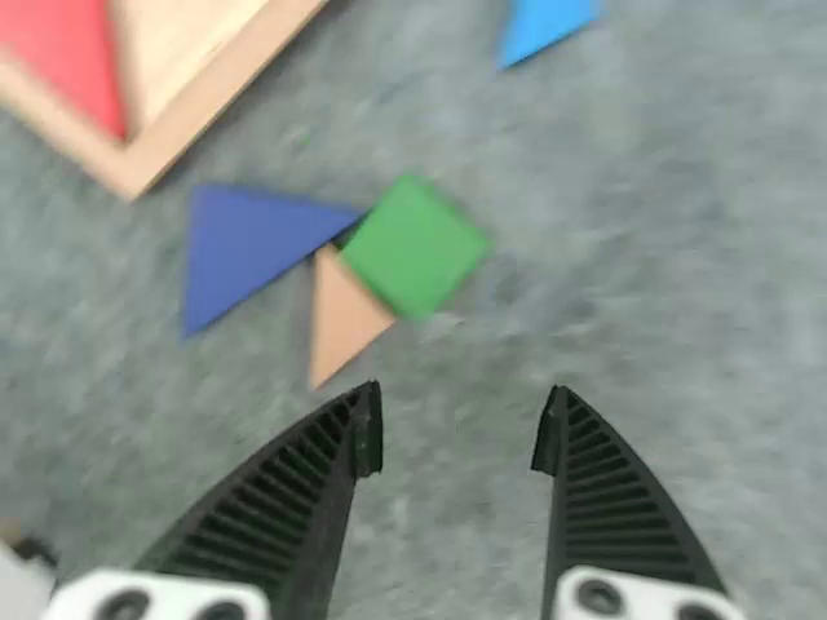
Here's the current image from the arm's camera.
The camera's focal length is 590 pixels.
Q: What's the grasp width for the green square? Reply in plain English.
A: The green square is approximately 1.5 in in width.
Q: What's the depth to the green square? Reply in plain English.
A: In this image, the depth of the green square is roughly 7.4 in.
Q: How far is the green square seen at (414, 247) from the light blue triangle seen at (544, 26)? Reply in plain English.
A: The direct distance between the green square and the light blue triangle works out to 3.1 in.
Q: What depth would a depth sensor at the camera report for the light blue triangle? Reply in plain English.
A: The light blue triangle is at a depth of 7.1 in.
